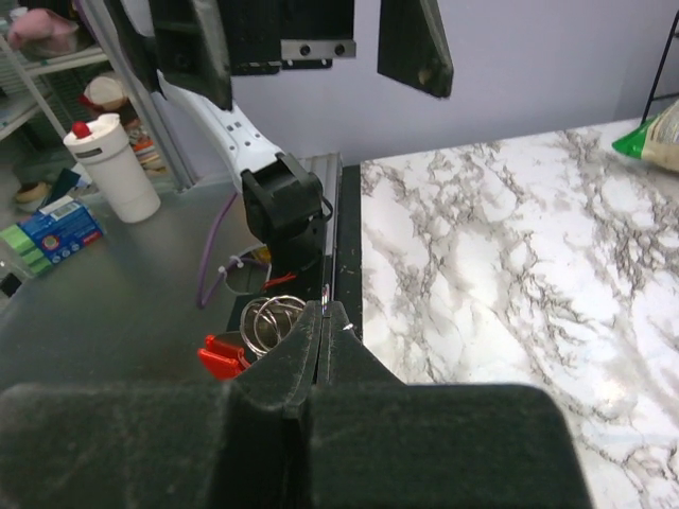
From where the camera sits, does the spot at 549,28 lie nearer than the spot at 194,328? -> no
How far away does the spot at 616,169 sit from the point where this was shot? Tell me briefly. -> In this image, the depth of the spot at 616,169 is roughly 58.9 cm.
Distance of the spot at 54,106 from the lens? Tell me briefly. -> The estimated depth of the spot at 54,106 from the camera is 217.6 cm.
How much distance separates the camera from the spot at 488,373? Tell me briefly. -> The spot at 488,373 has a depth from the camera of 39.7 cm.
